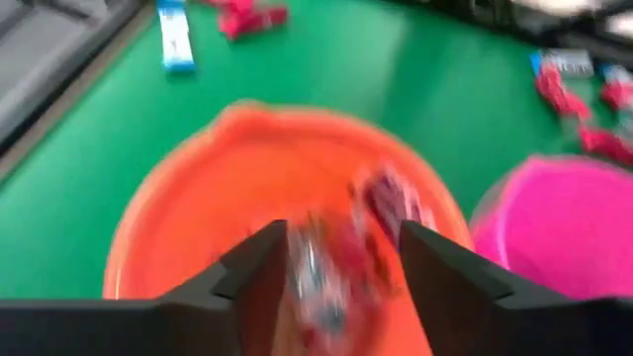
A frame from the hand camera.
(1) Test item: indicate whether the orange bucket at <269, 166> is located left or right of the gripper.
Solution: It's left for the orange bucket.
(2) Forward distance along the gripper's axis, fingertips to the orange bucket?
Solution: About 9.0 cm, forward only.
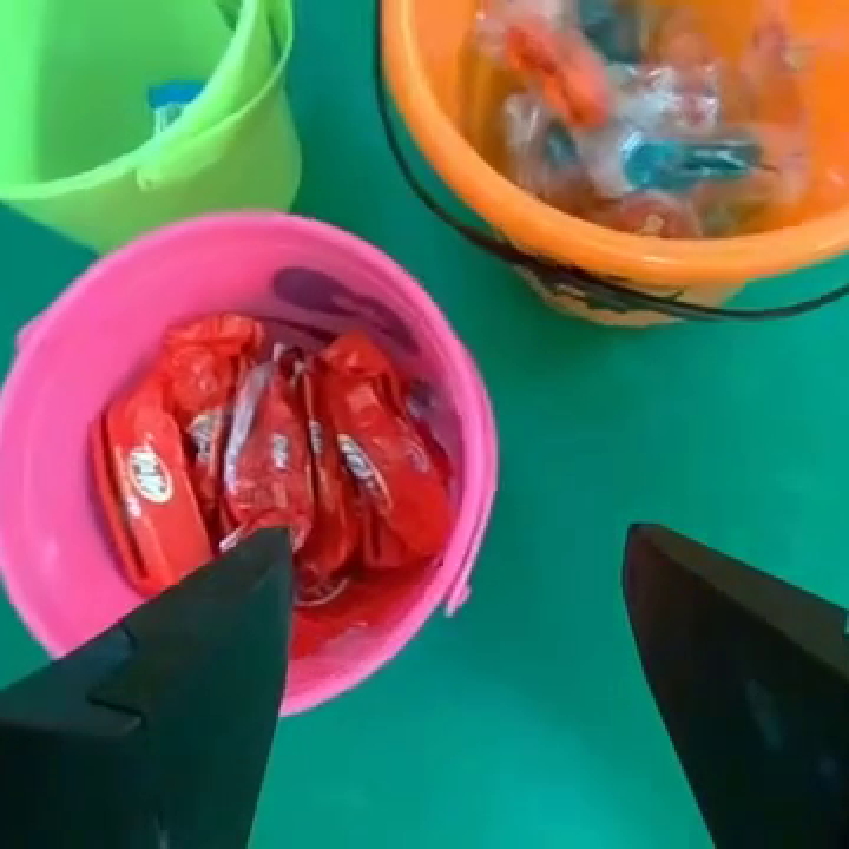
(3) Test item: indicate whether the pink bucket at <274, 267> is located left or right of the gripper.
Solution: It's left for the pink bucket at <274, 267>.
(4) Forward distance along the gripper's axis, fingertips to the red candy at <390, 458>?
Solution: About 14.2 cm, forward only.
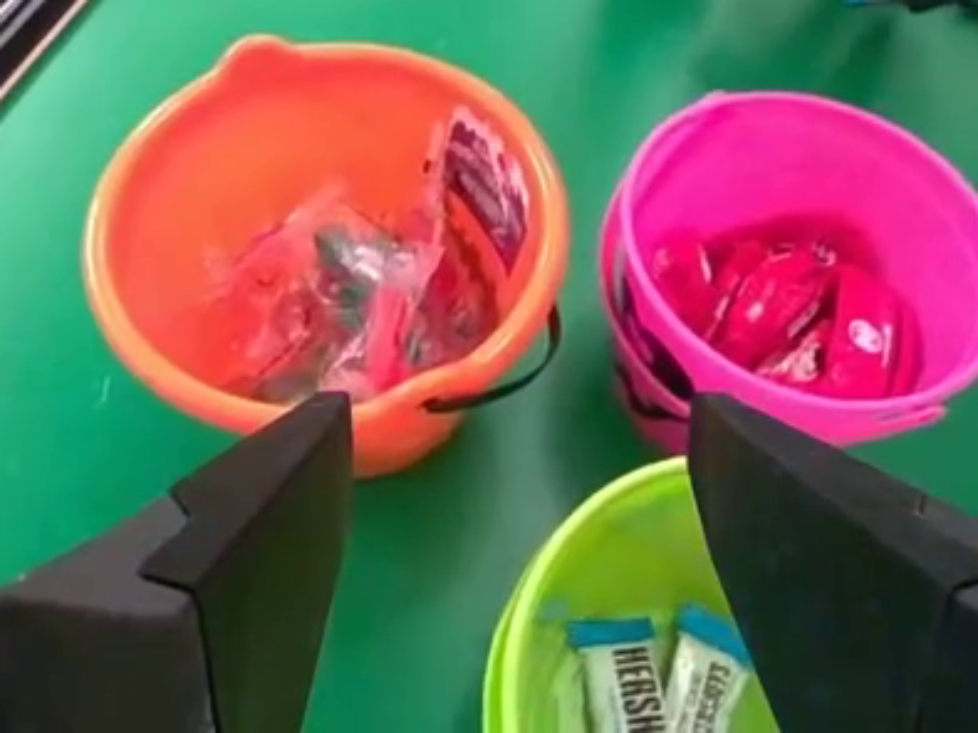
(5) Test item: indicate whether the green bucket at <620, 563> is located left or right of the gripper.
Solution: It's right for the green bucket at <620, 563>.
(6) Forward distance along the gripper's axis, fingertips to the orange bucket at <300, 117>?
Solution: About 24.5 cm, forward only.
